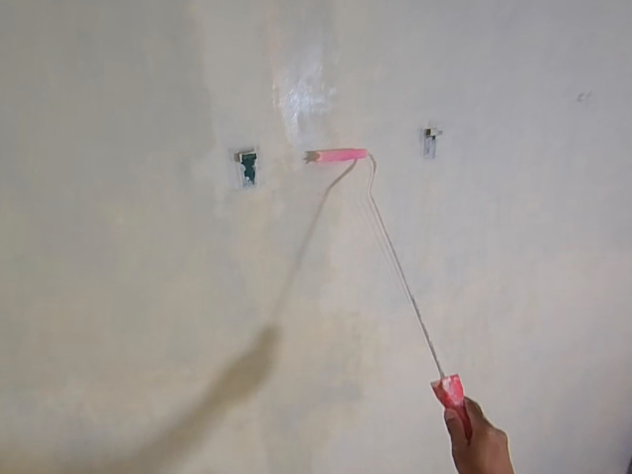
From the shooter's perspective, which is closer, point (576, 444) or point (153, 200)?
point (153, 200)

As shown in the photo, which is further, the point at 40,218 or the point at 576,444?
the point at 576,444

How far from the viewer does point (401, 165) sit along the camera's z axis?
0.84 meters

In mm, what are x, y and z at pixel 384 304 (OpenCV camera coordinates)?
(176, 172, 934)

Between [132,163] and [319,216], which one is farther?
[319,216]

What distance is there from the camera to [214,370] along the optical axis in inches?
32.32

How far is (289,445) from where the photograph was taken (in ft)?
3.15

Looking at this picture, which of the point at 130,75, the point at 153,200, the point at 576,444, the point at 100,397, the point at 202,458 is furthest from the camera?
the point at 576,444

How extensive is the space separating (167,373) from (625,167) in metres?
1.40

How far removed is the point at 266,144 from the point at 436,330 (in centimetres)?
70.1

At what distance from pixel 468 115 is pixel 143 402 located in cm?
98.0

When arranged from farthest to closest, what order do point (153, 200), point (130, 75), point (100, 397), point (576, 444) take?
point (576, 444) > point (100, 397) > point (153, 200) > point (130, 75)

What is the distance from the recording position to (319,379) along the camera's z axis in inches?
36.85

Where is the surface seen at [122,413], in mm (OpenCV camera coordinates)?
(-422, 384, 795)

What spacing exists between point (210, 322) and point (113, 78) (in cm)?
49.0

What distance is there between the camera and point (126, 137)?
630mm

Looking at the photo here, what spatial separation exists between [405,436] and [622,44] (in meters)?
1.51

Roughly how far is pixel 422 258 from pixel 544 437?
1061mm

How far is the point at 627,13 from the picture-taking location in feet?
3.82

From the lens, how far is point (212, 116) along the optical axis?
66.1 centimetres

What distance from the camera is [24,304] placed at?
67.6 cm

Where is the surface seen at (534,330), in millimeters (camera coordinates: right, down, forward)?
(708, 302, 1184)

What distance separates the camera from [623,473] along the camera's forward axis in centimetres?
186.1
